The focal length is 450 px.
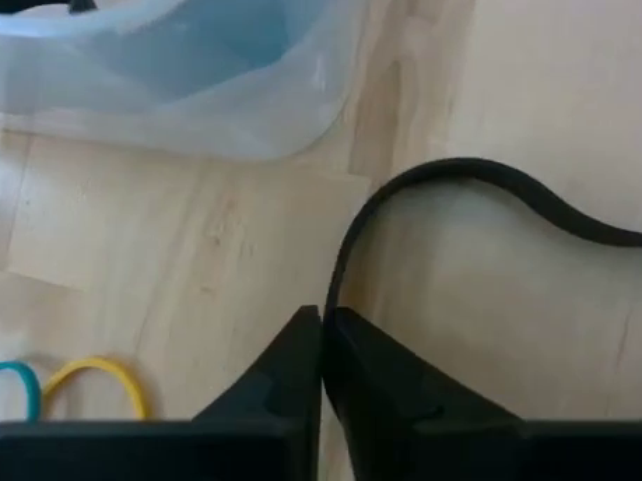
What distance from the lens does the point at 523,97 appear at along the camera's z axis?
11.3 centimetres

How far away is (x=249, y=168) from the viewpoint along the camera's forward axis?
121mm

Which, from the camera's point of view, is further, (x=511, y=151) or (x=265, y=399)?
(x=511, y=151)

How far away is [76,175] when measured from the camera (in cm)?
12.9

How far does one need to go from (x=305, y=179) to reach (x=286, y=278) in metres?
0.03

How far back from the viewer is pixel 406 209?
4.51 inches

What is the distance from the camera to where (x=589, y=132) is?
110mm

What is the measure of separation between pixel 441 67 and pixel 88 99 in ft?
0.32

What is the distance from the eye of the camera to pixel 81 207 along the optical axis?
0.13m

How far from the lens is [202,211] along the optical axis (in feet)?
0.40

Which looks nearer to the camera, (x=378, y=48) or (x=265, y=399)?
(x=265, y=399)

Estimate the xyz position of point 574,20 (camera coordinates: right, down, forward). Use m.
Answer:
(0.060, -0.052, 0.112)

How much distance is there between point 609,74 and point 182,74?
10.5 cm

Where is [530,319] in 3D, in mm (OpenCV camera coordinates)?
(48, 18, 109)

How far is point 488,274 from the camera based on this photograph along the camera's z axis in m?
0.11

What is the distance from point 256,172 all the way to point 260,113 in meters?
0.02

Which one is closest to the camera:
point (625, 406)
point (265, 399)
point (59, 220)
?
point (265, 399)

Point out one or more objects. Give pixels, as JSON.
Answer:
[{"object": "black rubber band", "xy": [495, 174]}]
